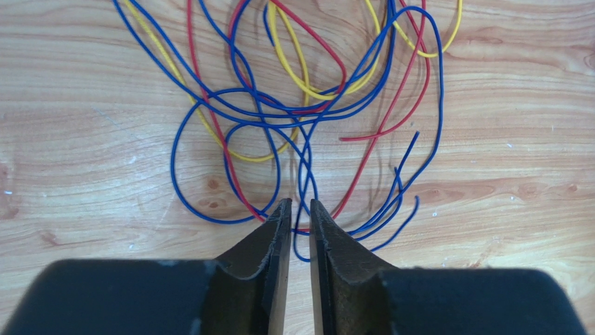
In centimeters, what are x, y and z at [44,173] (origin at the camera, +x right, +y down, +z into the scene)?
(-11.7, 0.1, 13.6)

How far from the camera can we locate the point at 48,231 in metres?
0.141

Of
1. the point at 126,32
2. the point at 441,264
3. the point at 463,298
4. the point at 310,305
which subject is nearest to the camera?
the point at 463,298

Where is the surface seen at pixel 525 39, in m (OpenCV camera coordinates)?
(0.151, -0.088, 0.201)

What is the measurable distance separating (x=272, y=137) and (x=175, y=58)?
60mm

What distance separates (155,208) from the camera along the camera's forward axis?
15.3 cm

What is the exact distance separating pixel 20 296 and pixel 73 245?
33 millimetres

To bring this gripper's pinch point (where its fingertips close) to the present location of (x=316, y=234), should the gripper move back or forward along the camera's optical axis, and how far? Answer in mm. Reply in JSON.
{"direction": "back", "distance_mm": 49}

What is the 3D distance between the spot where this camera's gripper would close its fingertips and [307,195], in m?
0.027

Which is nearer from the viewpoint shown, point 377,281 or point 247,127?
point 377,281

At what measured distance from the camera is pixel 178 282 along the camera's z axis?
0.031m

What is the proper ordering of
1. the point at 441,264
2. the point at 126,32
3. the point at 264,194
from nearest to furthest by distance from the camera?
the point at 126,32
the point at 264,194
the point at 441,264

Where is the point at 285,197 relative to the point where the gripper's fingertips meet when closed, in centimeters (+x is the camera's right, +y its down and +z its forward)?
(-0.9, -0.4, 2.2)

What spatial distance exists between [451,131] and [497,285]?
0.609 ft

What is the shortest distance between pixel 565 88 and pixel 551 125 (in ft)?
0.093

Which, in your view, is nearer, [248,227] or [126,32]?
[126,32]

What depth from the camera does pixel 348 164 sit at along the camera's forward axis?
0.588 feet

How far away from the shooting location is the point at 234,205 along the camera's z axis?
0.164m

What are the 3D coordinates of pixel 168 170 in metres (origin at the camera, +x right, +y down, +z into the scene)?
(-0.067, 0.000, 0.151)

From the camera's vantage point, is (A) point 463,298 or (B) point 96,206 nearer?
(A) point 463,298

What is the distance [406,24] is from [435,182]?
0.100m

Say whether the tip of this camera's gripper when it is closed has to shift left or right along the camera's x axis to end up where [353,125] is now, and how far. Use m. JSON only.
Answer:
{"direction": "right", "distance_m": 0.031}

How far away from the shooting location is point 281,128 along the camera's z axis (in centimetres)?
15.8

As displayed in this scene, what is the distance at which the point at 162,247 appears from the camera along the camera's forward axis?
157 millimetres

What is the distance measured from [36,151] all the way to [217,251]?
0.096m

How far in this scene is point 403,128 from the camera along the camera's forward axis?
0.186 meters

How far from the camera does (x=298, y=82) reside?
0.523 ft
